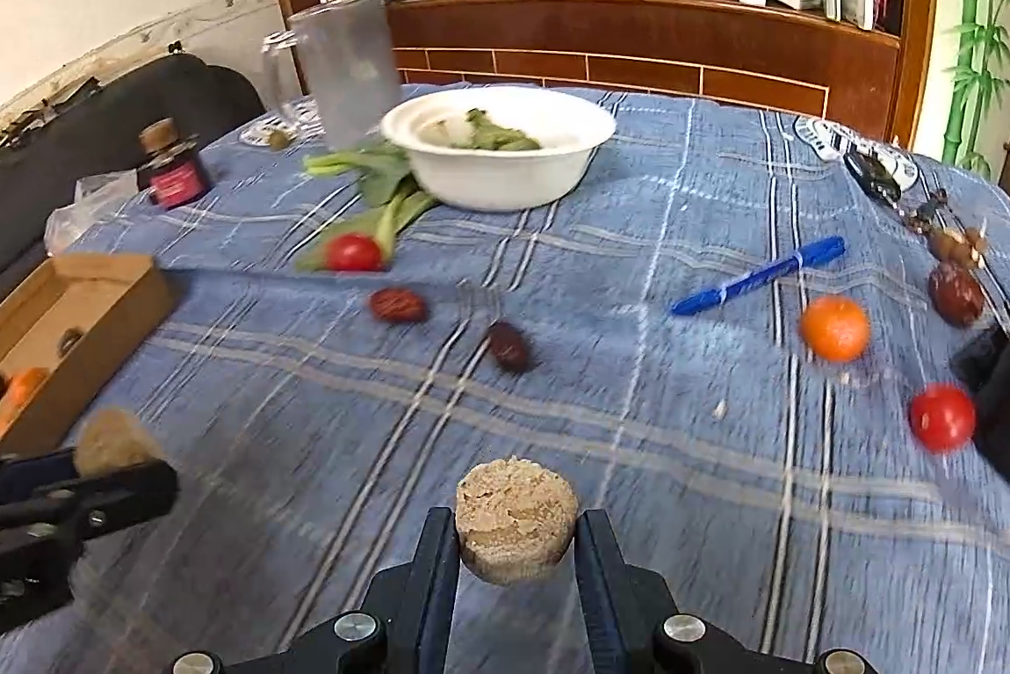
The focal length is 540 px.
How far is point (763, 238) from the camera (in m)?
0.293
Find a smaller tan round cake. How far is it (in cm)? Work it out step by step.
Pixel: (517, 518)
Endpoints: (457, 532), (579, 505)
Size in the image = √((579 - 457)² + (532 - 505)²) = 125 px
True size ≈ 2.7 cm
Depth = focal length × true size / size in the image = 540 × 2.7 / 125 = 11.7 cm
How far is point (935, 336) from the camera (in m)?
0.220
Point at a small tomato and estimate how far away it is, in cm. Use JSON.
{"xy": [942, 417], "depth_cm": 16.6}
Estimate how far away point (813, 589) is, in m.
0.150
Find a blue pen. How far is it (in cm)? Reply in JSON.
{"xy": [761, 273], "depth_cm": 26.1}
